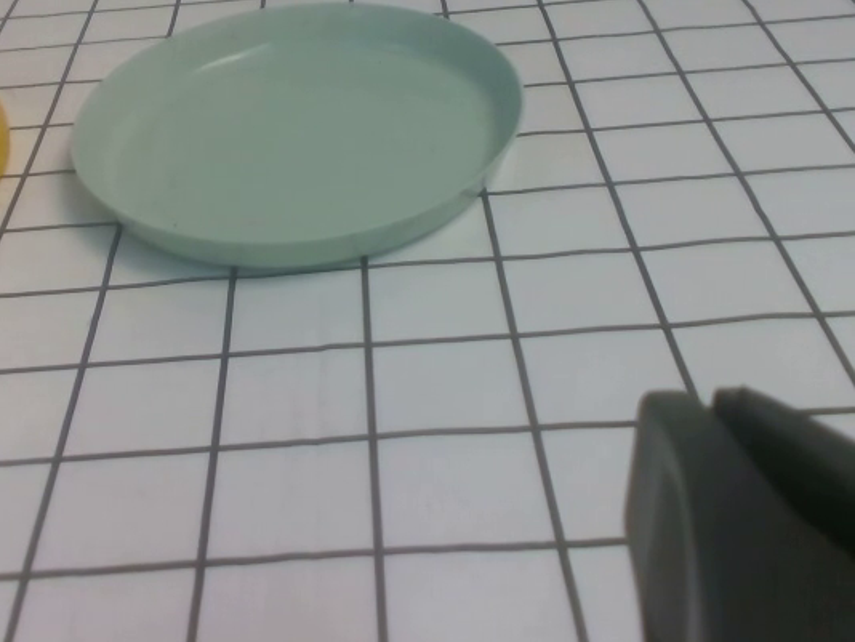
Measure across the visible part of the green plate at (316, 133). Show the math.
Real span: about 18.2 cm
Edges: (72, 147), (516, 125)
Apparent span = sqrt((516 - 72)^2 + (147 - 125)^2) = 445 px
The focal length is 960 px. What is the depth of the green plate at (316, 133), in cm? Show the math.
Distance = focal length * real span / apparent span = 960 * 18.2 / 445 = 39.3 cm
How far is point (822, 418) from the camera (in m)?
0.284
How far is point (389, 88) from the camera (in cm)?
44.0
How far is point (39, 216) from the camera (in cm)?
38.8
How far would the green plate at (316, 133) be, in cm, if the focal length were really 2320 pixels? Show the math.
Distance = focal length * real span / apparent span = 2320 * 18.2 / 445 = 94.9 cm
